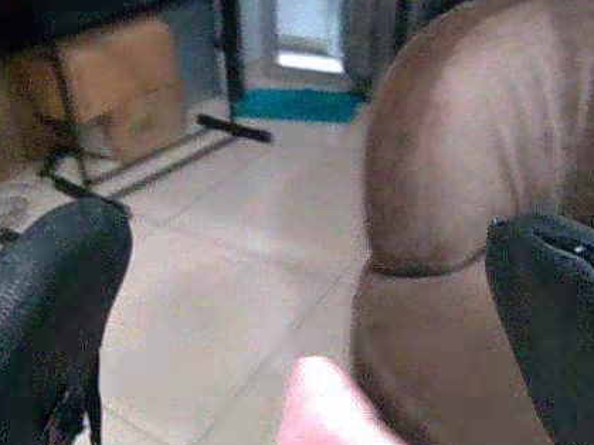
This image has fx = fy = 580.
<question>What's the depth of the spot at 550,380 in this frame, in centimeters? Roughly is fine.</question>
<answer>9</answer>
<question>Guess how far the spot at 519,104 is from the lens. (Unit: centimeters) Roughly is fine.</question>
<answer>84</answer>
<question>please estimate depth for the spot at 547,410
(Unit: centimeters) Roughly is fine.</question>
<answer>9</answer>
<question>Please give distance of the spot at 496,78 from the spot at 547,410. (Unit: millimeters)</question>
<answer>808</answer>
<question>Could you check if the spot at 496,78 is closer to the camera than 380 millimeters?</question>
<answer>nope</answer>
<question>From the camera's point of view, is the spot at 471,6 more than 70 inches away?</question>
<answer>nope</answer>
